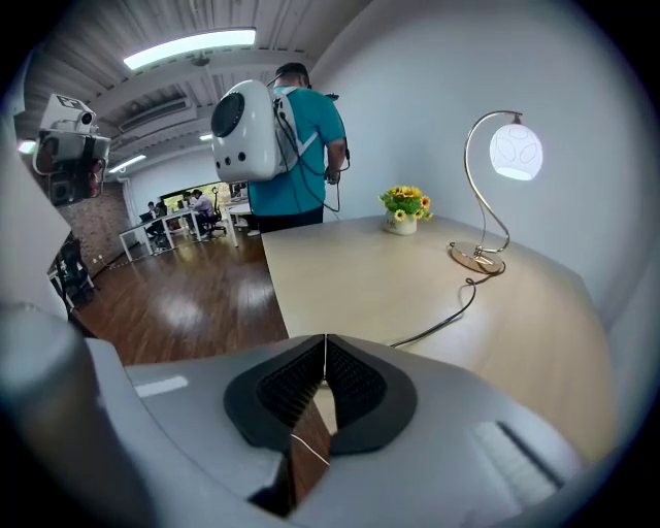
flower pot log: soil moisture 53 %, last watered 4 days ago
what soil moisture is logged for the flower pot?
53 %

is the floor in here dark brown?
Yes, dark brown.

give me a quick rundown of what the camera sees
It's a fisheye view of an office, with a light wood table holding a lamp and a pot of yellow flowers. A person wearing a big white backpack-like unit stands by the table, facing away. More people are sitting at desks in the background.

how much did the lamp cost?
I can't tell the lamp's price from a photo.

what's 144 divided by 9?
144 divided by 9 is 16.

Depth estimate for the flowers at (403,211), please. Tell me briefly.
Close to 0.439 meters.

